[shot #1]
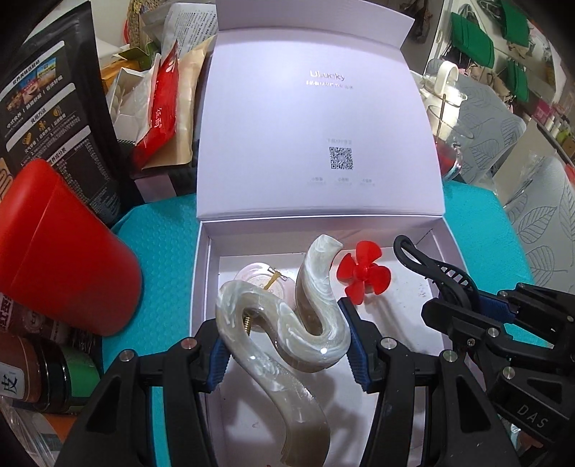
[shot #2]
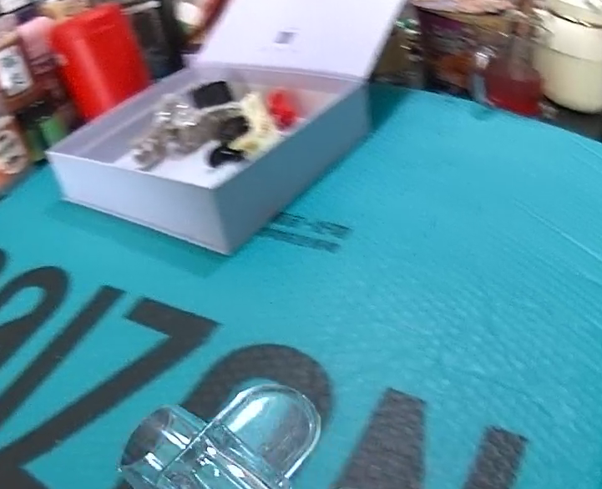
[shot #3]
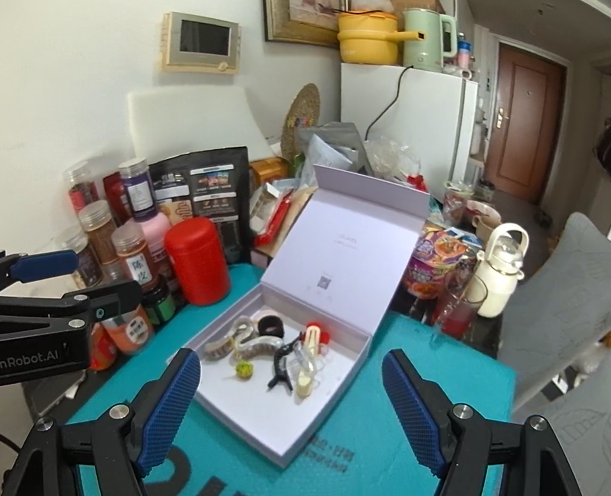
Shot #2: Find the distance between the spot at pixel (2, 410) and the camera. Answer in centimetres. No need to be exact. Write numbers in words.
Twenty-eight centimetres
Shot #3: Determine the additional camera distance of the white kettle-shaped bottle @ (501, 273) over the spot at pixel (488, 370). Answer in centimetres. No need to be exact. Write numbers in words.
Seven centimetres
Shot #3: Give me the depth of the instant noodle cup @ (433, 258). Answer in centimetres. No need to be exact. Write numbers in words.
Fifty centimetres
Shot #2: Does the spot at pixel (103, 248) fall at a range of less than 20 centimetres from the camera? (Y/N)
N
